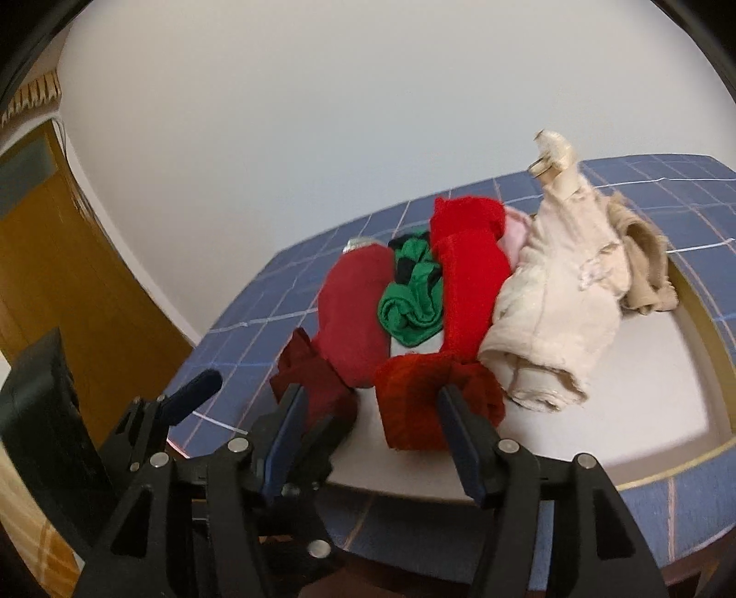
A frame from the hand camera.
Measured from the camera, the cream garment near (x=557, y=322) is 11.4 cm away.
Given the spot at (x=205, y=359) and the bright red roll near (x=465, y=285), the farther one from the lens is the spot at (x=205, y=359).
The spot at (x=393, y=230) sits 43.9 cm from the camera.
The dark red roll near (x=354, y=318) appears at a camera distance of 23.6 cm.
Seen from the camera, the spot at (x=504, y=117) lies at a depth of 36.8 cm.
